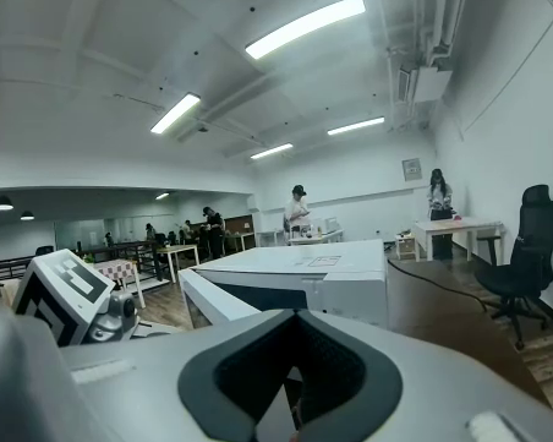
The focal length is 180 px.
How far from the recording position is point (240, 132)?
450.6cm

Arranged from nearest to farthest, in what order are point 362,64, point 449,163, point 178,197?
point 362,64 < point 449,163 < point 178,197

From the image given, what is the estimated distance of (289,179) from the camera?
5.675 m

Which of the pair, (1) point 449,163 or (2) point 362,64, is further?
(1) point 449,163

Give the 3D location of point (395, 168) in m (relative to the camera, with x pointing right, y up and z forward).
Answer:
(3.029, 1.375, 4.059)

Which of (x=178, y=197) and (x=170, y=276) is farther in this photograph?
(x=178, y=197)

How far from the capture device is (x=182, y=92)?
286.4 centimetres

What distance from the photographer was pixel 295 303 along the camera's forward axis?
302 millimetres

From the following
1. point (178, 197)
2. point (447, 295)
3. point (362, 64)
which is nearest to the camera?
point (447, 295)

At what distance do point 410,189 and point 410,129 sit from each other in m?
1.581

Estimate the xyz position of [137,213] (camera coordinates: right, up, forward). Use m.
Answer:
(-4.688, 0.249, 5.585)

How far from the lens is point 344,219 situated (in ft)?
16.245

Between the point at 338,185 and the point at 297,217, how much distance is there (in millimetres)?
2414

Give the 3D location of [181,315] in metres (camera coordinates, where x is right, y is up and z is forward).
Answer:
(-1.308, -1.261, 2.249)

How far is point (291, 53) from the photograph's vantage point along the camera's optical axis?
2.171m

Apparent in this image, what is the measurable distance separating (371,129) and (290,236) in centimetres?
352.3

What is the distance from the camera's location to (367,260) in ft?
0.943

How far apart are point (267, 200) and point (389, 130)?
4.220 meters

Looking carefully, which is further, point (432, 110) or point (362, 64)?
point (432, 110)

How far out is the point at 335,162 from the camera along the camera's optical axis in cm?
487.2

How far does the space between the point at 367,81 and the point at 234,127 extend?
313.9cm

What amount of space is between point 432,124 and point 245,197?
5.745 m

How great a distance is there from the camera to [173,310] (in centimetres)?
240.7
